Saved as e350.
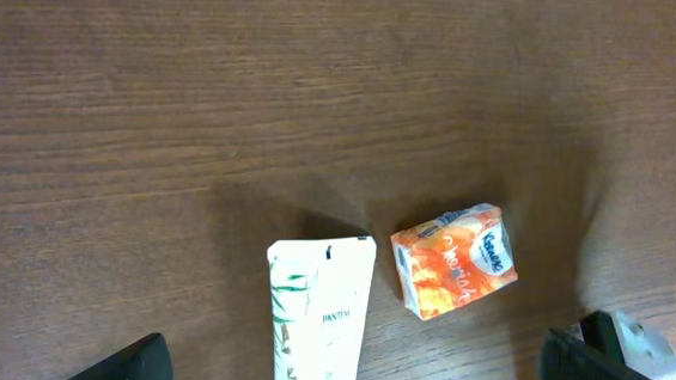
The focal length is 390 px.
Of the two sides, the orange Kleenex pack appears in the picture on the right.
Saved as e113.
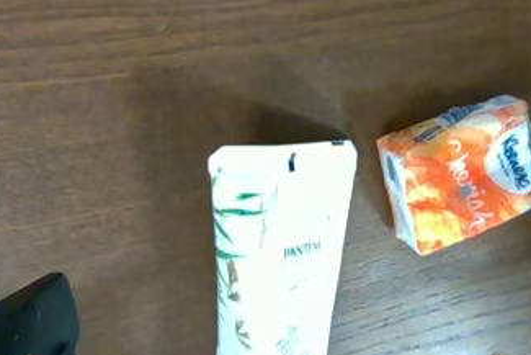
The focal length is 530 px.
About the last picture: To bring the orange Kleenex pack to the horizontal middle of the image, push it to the left.
